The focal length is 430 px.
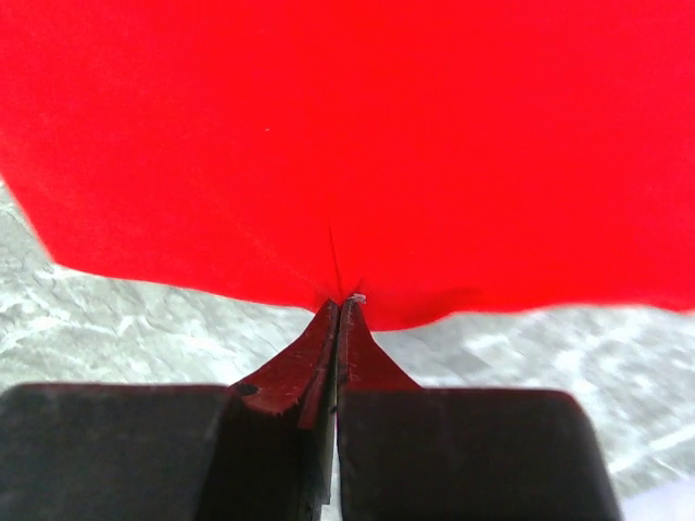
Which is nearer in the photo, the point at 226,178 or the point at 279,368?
the point at 279,368

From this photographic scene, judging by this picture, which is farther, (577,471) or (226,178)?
(226,178)

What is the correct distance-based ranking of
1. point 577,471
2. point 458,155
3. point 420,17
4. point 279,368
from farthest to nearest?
point 458,155
point 420,17
point 279,368
point 577,471

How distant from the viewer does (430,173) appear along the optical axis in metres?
0.160

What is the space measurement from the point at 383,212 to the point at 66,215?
4.65 inches

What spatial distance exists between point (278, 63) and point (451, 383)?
157 mm

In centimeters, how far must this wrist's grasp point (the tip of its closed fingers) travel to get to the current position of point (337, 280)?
2.7

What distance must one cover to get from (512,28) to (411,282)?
98 mm

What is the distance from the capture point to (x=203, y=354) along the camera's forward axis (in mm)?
189

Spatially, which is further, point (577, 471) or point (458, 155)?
point (458, 155)

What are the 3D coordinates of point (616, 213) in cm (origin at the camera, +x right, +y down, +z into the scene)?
(10.3, -1.8, 16.7)

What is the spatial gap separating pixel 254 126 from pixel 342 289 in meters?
0.071

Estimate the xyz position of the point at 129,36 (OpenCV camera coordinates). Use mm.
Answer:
(-70, -68, 130)

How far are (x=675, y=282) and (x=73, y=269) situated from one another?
0.818 feet

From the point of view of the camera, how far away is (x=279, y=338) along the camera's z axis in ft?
0.616

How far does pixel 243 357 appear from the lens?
0.627 feet

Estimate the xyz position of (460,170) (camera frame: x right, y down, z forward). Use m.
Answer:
(0.039, -0.033, 0.161)

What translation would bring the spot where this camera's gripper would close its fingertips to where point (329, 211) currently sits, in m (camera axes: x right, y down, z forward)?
(-0.005, -0.036, 0.013)

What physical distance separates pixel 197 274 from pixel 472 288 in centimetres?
11.3

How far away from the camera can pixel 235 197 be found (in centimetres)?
15.6

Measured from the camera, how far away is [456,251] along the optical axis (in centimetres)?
17.2

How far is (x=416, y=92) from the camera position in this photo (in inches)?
5.76

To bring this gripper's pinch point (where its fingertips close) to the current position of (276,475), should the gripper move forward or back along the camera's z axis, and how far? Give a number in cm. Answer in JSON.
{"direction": "back", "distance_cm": 9.7}

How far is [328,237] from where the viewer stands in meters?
0.167

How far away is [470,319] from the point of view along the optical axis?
0.189m

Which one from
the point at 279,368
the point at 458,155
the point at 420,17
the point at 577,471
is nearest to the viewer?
the point at 577,471

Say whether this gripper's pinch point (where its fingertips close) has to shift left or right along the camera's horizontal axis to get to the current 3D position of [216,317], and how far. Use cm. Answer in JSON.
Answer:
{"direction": "left", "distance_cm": 5.4}
